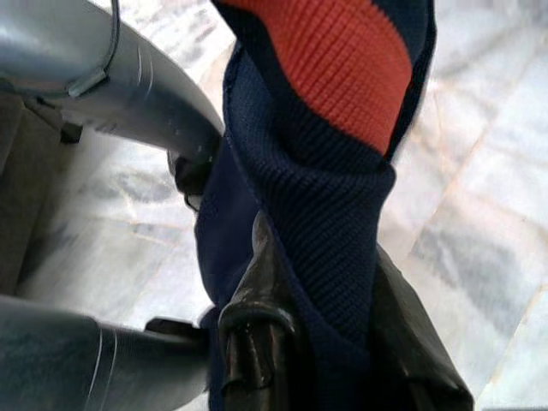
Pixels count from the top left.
> Find the distance between pixel <146, 358> and pixel <14, 324>.
A. 16.4 cm
B. 11.5 cm
B. 11.5 cm
> the depth at pixel <146, 358>?
A. 30.8 cm
B. 43.4 cm
A. 30.8 cm
> I want to know how far pixel <525, 23> is from the camera.
A. 95.9 cm
B. 61.1 cm
A. 95.9 cm
> Estimate depth: pixel <78, 61>.
A. 13.6 cm
B. 6.8 cm
C. 27.2 cm
C. 27.2 cm
> Need to know how much deeper pixel <14, 324> is than pixel <437, 339>.
A. 109.3 cm
B. 31.4 cm
C. 58.6 cm
D. 16.8 cm
D. 16.8 cm
> Camera-to-pixel <532, 169> range?
A. 172.4 cm
B. 80.4 cm
B. 80.4 cm
> What is the depth value of pixel <438, 178>?
A. 81.8 cm
B. 155.5 cm
A. 81.8 cm
